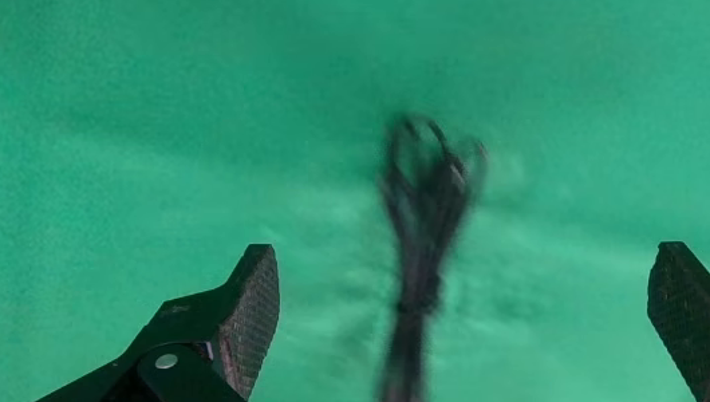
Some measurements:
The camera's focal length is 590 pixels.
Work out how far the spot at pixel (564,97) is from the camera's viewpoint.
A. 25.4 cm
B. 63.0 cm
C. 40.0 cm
A
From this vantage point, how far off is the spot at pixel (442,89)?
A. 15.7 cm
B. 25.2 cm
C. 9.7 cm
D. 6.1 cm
B
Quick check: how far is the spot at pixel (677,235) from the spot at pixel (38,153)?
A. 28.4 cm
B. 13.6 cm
A
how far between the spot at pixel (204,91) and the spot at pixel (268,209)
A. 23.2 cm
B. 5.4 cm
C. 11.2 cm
B
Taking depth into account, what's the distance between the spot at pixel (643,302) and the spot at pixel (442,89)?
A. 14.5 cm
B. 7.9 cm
A
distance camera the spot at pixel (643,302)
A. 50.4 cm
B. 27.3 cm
B
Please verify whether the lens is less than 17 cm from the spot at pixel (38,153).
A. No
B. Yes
A
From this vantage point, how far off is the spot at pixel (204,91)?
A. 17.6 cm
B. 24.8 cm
B
